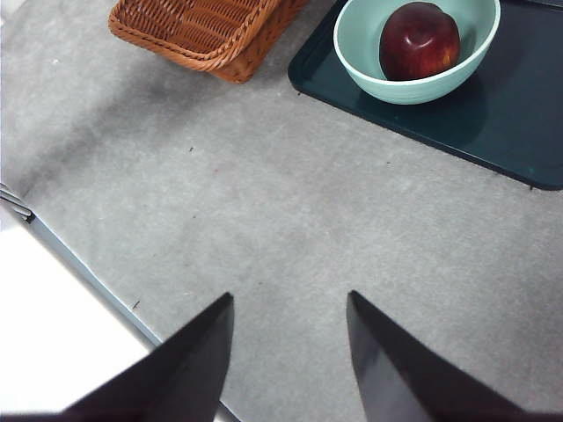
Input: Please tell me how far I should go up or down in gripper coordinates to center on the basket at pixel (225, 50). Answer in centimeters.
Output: For the arm to point straight at the basket at pixel (225, 50), its up/down shift in the tool frame is 7.6 centimeters up.
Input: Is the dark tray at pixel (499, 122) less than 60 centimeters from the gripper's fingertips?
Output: Yes
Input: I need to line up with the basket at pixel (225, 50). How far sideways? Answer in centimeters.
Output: My estimate is 5.6 centimeters to the left.
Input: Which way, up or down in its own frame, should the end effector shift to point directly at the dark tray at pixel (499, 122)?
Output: In the end effector's frame, pointing straight at the dark tray at pixel (499, 122) requires the gripper to move up.
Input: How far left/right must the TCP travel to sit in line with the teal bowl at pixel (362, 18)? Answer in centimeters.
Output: 6.3 centimeters to the right to line up with the teal bowl at pixel (362, 18).
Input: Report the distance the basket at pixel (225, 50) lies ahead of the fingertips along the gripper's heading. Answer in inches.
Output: Approx. 10.8 inches.
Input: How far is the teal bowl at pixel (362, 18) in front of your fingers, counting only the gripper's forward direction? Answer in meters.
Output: Approx. 0.273 meters.
